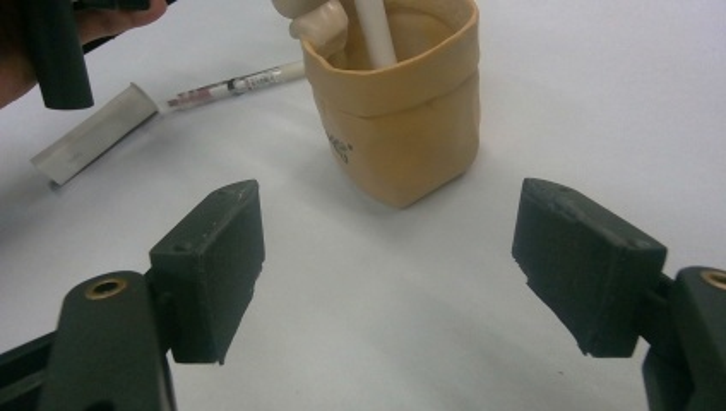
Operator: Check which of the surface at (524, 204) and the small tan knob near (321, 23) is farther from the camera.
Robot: the small tan knob near (321, 23)
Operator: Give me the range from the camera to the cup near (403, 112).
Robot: 13.7 centimetres
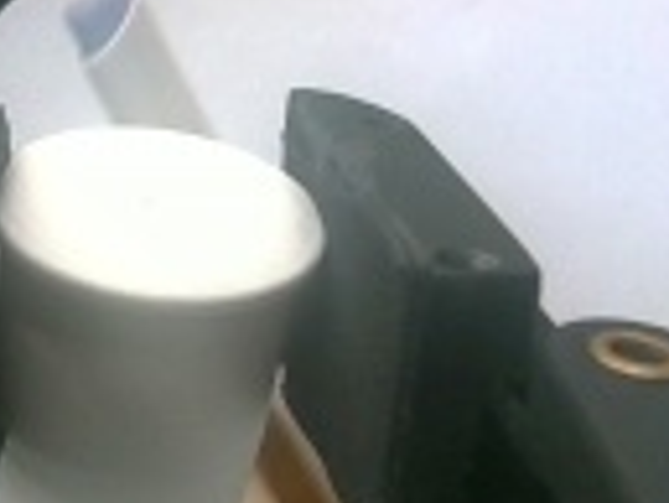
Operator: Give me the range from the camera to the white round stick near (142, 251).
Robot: 8.3 centimetres
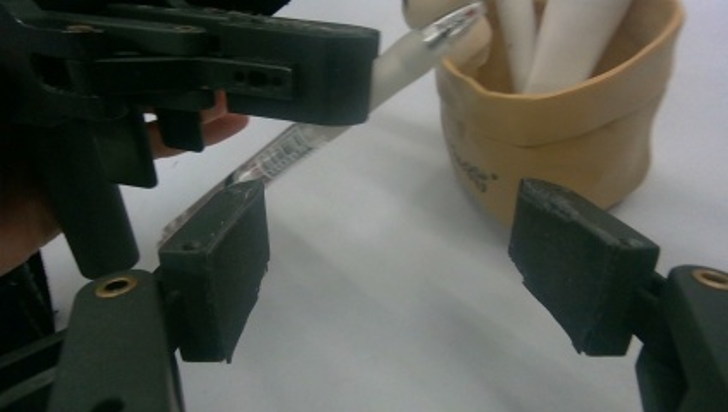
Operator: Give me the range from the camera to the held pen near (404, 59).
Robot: 10.0 centimetres
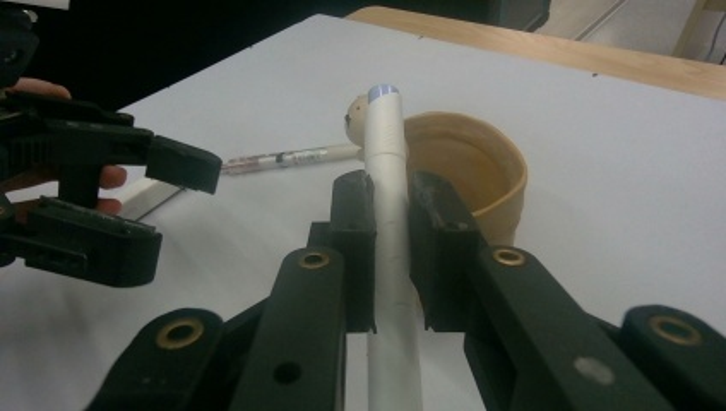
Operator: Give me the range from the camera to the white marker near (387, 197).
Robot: 9.6 centimetres
